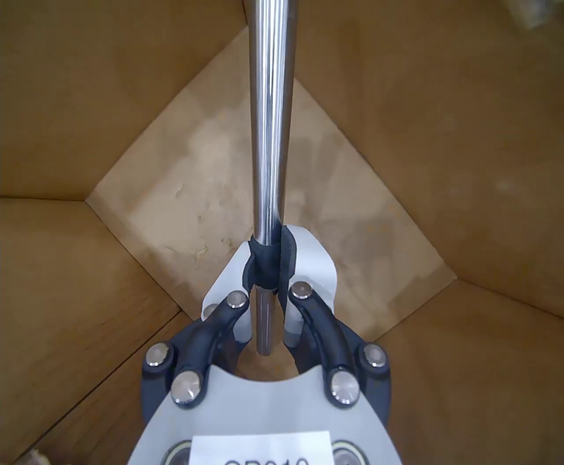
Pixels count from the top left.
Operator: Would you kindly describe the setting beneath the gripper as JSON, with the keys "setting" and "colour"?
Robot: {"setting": "inside of a box-like container with plain walls and a flat bottom", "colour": "brown"}
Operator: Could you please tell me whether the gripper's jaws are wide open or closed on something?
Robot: Closed on something
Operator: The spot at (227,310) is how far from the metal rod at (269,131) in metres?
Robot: 0.069 m.
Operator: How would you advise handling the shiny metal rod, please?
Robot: Keep a firm hold on its smooth surface so that it doesn't slip or swing into anything.
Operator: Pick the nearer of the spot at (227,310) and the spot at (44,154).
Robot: The spot at (227,310).
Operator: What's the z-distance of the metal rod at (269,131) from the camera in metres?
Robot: 0.077 m.
